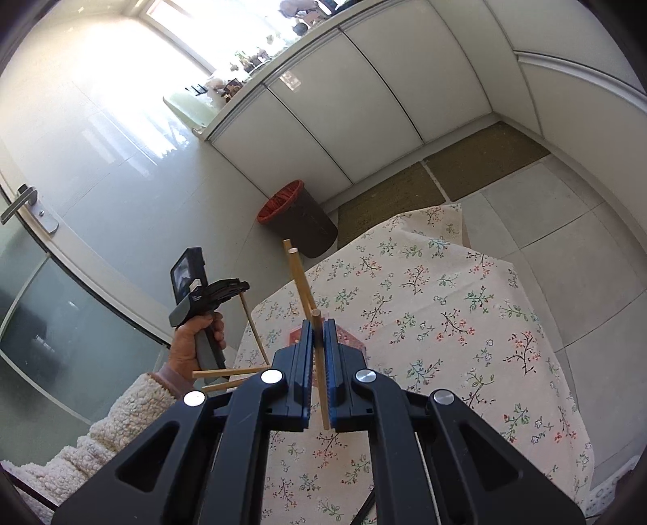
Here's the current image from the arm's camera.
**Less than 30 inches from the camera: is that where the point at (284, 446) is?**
Yes.

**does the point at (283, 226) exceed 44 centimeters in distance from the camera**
Yes.

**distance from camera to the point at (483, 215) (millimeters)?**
658 millimeters.

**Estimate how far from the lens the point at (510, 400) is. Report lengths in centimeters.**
18.3 centimeters.

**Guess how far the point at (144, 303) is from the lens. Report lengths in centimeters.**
47.7 centimeters.

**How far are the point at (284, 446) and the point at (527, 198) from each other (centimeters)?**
90.7 centimeters.

